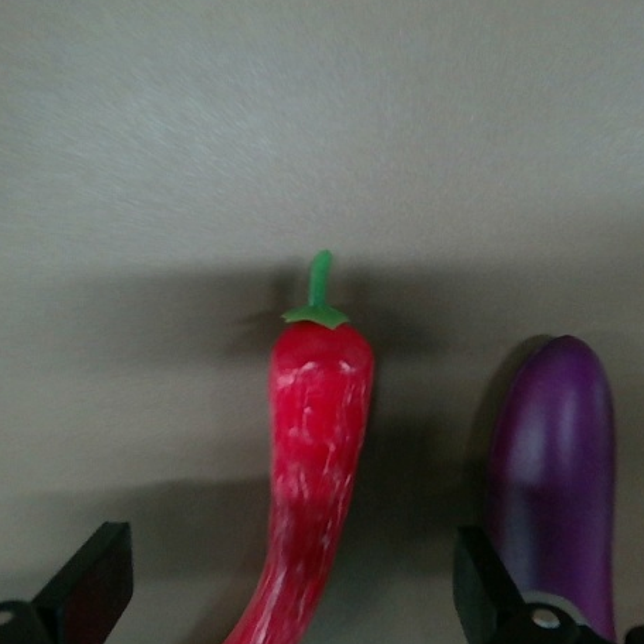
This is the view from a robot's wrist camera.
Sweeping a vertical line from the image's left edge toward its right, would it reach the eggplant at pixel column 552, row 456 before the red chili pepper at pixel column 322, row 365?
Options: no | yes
no

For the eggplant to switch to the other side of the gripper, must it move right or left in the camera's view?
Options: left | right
left

